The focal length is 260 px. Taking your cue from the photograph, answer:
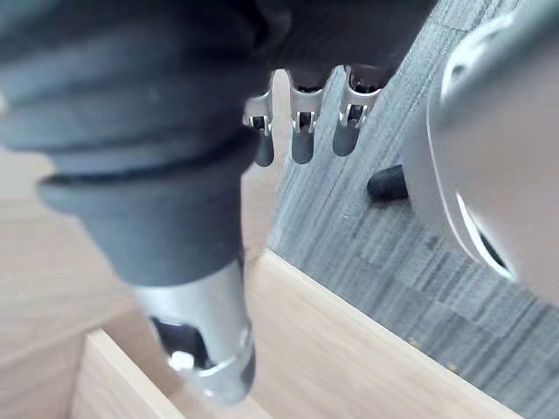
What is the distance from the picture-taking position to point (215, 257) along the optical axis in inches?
2.34

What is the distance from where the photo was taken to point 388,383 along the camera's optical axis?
1.828 ft

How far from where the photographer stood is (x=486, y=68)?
0.547 ft

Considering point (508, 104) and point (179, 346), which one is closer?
point (179, 346)

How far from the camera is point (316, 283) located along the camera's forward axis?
0.681 meters

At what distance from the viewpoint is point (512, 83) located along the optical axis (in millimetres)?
151

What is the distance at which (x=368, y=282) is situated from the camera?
62.5 cm

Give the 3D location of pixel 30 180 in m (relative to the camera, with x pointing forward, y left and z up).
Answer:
(0.234, 0.216, 0.035)

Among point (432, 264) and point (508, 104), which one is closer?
point (508, 104)

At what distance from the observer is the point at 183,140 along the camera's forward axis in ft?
0.160

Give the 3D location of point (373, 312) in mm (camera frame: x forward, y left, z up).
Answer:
(626, -239, -220)

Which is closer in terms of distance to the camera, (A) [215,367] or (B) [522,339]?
(A) [215,367]

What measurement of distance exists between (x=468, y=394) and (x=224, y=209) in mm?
701

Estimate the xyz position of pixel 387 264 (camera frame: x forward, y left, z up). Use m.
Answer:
(0.602, -0.262, -0.101)

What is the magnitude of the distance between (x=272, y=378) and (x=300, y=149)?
671 mm

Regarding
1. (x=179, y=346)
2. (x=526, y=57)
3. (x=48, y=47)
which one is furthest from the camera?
(x=526, y=57)

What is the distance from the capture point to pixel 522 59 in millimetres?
143

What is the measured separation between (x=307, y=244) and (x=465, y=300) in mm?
354

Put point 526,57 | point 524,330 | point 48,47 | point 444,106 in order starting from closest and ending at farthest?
1. point 48,47
2. point 526,57
3. point 444,106
4. point 524,330

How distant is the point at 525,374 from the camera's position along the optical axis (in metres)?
0.501

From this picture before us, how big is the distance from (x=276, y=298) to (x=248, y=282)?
0.085 metres

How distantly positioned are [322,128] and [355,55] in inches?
23.99

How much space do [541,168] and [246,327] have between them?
0.643 feet
